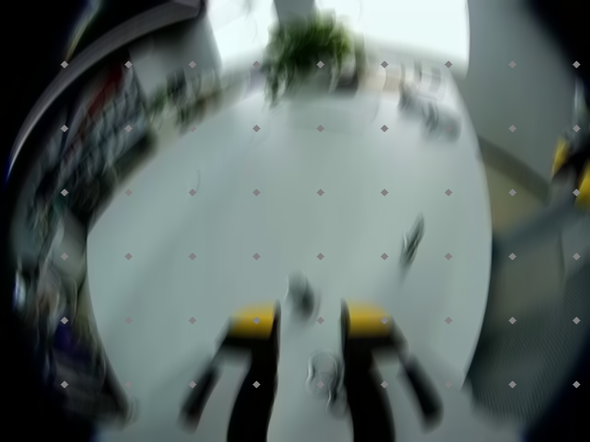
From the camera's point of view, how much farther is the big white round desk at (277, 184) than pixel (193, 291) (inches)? I'd say 4.1 inches.
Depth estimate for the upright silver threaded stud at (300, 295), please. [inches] It's roughly 6.2 inches from the lens.
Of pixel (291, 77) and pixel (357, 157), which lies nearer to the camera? Closer: pixel (357, 157)
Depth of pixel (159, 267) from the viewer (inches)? Roughly 10.9 inches.
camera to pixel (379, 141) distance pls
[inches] 15.3 inches or so.
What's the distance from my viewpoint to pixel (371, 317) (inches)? Looks like 3.4 inches.
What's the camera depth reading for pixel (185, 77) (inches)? It's roughly 130.3 inches from the lens.
